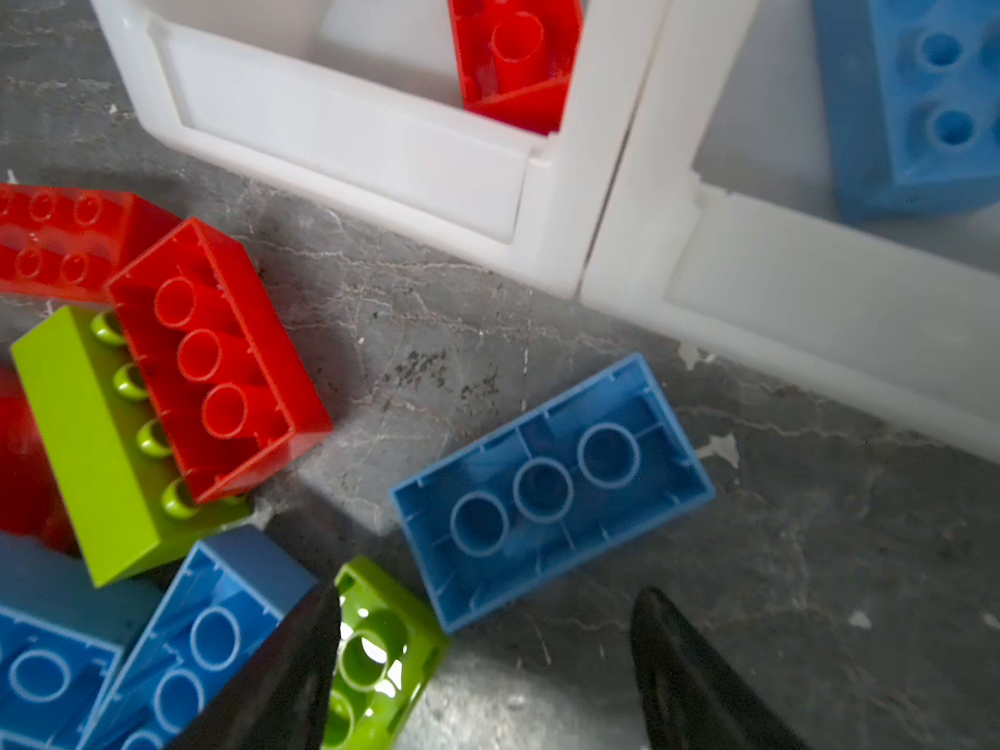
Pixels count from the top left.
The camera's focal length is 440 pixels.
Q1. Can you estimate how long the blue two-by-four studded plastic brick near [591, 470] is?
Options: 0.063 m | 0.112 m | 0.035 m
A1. 0.063 m

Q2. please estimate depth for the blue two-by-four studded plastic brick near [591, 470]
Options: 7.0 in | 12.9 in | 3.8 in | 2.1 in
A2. 3.8 in

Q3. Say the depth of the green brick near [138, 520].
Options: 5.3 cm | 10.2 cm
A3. 10.2 cm

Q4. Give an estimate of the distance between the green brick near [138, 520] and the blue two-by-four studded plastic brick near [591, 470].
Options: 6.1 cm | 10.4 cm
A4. 10.4 cm

